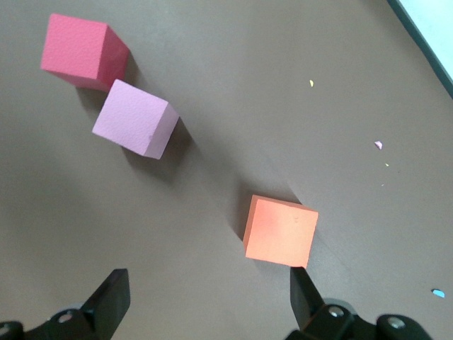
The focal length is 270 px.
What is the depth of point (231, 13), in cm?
33.6
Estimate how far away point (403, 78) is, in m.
0.328
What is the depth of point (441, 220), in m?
0.325
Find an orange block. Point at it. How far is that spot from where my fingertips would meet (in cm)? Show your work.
Where the fingertips would meet: at (210, 270), depth ≈ 16.4 cm
Orange block: at (280, 226), depth ≈ 27.5 cm
Ahead = object depth - fingertip depth = 27.5 - 16.4 = 11.1 cm
Right of the fingertips ≈ 6.3 cm
Down from the fingertips ≈ -0.4 cm
Straight-line distance = √(ahead² + right² + down²) = √(11.1² + 6.3² + (-0.4)²) = 12.8 cm
